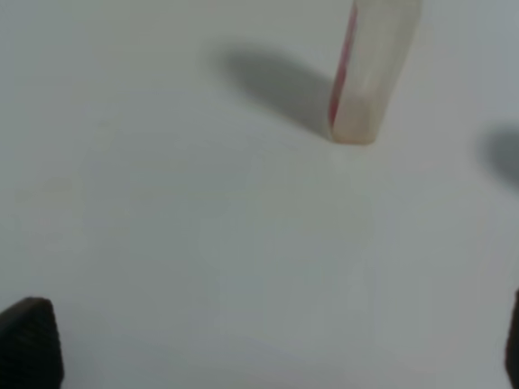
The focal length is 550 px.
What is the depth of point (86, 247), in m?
0.37
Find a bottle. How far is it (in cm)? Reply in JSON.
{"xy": [384, 16], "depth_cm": 33.6}
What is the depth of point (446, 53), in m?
0.52
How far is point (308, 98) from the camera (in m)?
0.47
